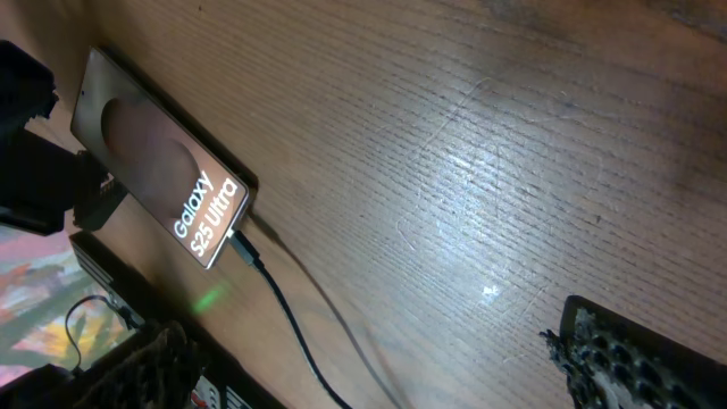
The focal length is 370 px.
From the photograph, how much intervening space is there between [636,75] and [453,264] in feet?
0.33

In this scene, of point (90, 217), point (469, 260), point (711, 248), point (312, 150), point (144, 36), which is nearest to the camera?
point (711, 248)

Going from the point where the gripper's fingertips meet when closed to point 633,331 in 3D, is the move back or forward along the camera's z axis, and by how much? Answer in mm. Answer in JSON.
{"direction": "back", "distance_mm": 23}

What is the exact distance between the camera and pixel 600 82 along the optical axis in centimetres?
11.1

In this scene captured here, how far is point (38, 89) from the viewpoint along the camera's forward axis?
212 mm

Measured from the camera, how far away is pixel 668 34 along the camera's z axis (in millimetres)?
98

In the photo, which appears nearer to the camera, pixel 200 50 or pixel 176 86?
pixel 200 50

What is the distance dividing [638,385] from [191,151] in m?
0.24

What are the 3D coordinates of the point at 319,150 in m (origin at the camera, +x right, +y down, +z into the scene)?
(-0.020, -0.026, 0.187)

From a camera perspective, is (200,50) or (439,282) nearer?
(439,282)

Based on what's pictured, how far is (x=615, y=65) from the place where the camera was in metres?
0.11

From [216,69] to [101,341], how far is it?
1.29 metres

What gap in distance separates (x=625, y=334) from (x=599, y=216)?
68mm

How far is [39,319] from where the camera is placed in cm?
93.3

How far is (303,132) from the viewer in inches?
7.39

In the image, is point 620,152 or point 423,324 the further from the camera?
point 423,324

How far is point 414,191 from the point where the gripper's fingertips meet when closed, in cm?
8.6

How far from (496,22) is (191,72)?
17.6 centimetres

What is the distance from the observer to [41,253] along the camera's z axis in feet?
2.78

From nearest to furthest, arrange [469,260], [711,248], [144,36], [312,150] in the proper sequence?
[711,248]
[469,260]
[312,150]
[144,36]

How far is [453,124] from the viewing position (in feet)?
0.47

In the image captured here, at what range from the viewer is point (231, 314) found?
341mm

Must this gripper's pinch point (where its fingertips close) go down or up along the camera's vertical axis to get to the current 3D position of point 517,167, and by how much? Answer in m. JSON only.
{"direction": "up", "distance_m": 0.048}

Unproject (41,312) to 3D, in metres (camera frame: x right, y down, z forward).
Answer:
(-0.808, 0.280, 0.926)

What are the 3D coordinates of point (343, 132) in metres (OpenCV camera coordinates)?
(-0.008, -0.033, 0.174)

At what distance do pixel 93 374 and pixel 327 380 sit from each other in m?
0.25

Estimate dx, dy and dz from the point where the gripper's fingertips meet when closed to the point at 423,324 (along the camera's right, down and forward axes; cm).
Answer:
(3.5, 3.2, 10.7)
